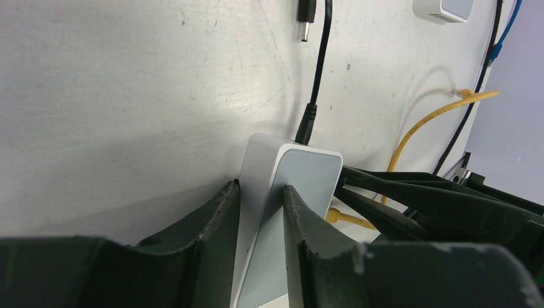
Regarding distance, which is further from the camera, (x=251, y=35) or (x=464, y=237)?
(x=464, y=237)

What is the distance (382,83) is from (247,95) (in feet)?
0.498

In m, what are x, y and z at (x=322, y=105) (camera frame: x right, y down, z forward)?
(0.035, -0.035, 0.186)

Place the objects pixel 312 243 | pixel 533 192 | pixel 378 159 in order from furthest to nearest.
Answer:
pixel 533 192 > pixel 378 159 > pixel 312 243

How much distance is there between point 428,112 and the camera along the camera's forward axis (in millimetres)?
362

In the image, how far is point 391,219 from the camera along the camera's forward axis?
0.187 metres

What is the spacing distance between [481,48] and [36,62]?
23.22 inches

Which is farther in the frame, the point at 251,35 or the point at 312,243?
the point at 251,35

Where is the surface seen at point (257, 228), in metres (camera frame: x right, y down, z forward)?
(-0.007, 0.036, 0.142)

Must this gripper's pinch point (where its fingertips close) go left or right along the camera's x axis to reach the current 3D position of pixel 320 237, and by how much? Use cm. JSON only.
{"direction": "right", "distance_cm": 1.9}

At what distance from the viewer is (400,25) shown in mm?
232

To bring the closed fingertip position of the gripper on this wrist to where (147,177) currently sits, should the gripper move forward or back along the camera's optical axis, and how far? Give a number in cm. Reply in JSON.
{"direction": "back", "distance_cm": 3.6}

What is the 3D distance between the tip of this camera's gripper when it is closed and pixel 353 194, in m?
0.093

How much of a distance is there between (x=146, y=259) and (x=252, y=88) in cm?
10.9

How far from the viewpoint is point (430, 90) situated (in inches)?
13.33

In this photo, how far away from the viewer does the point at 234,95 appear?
132 mm

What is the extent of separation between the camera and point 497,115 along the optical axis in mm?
623

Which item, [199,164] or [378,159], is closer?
[199,164]

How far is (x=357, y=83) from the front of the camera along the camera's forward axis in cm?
21.0

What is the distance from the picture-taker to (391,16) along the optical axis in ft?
0.705

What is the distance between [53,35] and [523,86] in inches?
30.96

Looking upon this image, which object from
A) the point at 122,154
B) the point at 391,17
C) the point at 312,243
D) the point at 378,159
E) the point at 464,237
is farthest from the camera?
the point at 378,159

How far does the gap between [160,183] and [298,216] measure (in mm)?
62

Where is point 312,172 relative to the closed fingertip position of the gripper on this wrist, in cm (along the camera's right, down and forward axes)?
(2.9, -0.8, 1.1)

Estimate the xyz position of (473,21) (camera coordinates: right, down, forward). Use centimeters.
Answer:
(28.2, -18.9, 38.0)

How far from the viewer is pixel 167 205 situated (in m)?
0.125

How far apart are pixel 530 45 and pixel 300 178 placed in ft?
2.266
